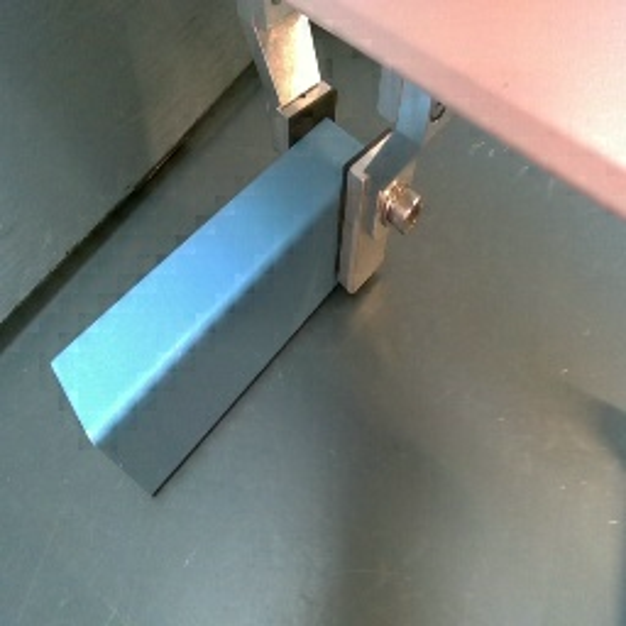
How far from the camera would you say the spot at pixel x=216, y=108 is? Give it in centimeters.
~20.9 centimeters
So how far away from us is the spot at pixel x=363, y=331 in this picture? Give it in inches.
~5.5 inches
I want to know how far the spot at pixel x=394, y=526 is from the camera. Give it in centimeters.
~10.9 centimeters
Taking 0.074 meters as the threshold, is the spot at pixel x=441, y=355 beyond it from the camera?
yes
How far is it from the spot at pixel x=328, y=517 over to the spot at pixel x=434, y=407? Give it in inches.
~1.7 inches
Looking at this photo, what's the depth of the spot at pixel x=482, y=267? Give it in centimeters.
~14.9 centimeters
